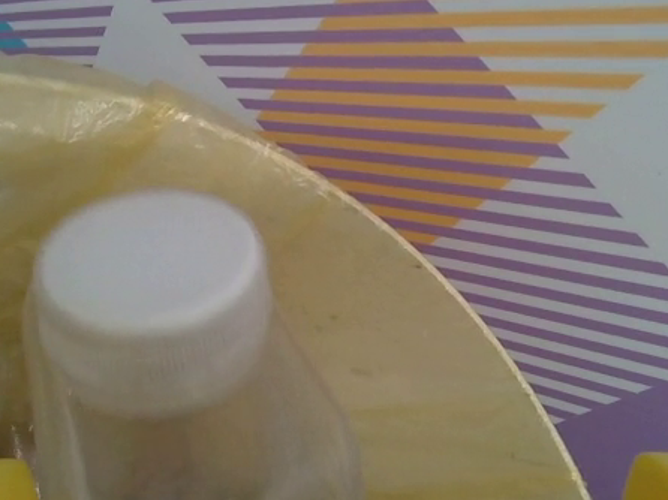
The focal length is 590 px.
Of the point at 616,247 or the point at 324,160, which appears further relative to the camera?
the point at 324,160

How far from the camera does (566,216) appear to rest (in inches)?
7.70

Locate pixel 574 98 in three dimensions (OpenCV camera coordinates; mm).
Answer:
(72, -46, 179)

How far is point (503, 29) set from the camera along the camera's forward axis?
18.2 centimetres

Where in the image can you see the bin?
(447, 413)

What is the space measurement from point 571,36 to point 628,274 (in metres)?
0.078

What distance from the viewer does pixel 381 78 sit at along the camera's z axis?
0.211 metres

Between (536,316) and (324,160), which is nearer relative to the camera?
(536,316)

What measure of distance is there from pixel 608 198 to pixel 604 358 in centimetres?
6.1

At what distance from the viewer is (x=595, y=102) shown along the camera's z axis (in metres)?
0.176

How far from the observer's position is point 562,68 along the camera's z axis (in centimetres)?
17.7

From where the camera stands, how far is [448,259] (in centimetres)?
22.8

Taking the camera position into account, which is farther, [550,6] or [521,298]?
[521,298]

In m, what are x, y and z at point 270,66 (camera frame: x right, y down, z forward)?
(-0.025, -0.073, 0.235)

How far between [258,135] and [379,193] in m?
0.061

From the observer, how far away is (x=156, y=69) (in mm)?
270

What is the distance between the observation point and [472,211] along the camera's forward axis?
214 mm

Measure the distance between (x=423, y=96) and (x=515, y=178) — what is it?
42 mm
